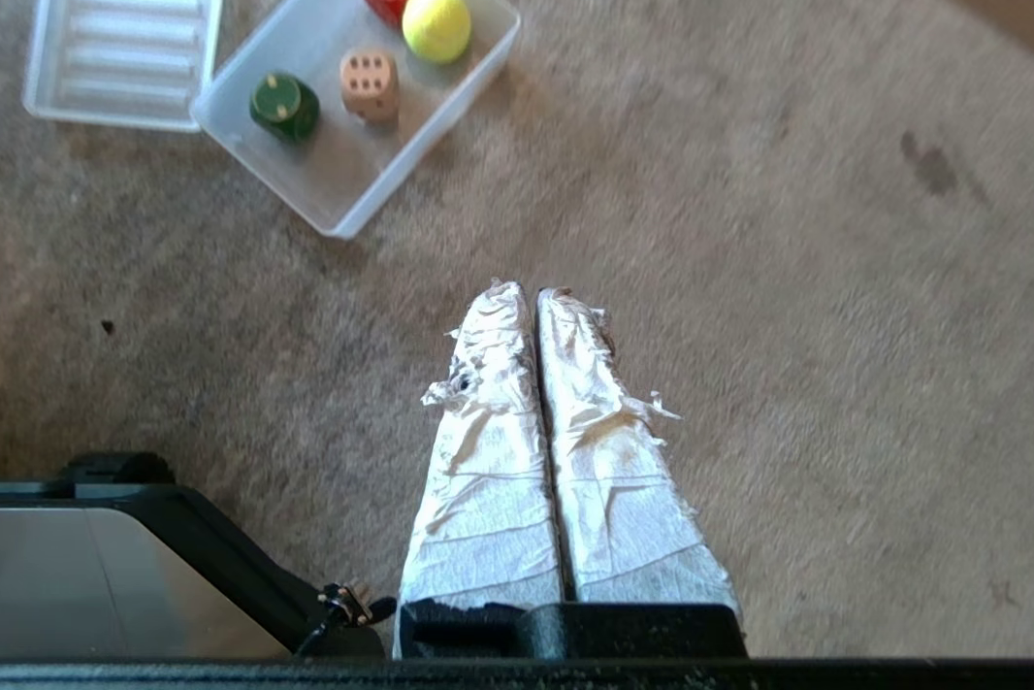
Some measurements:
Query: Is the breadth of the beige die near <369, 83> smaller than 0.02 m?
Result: No
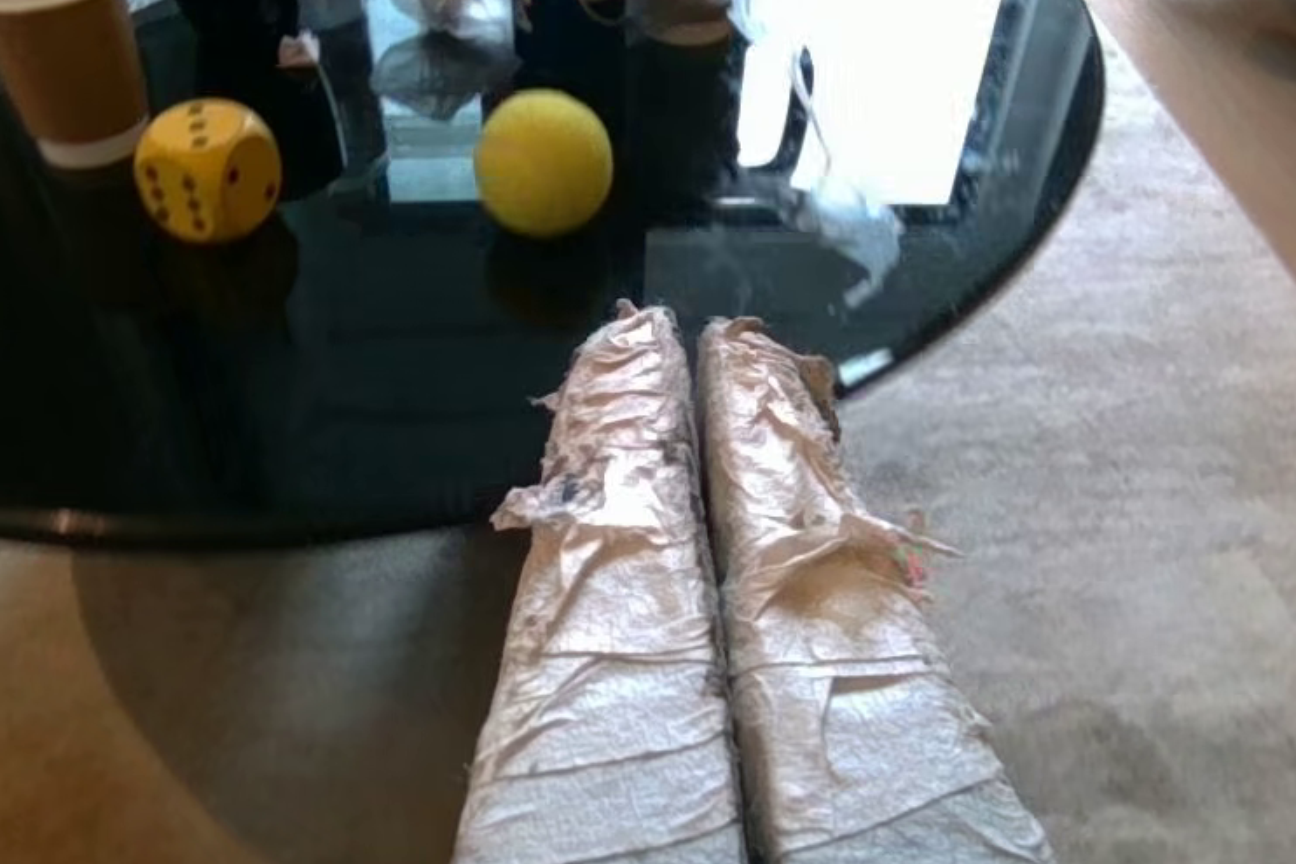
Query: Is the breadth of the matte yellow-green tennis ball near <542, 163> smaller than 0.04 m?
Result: No
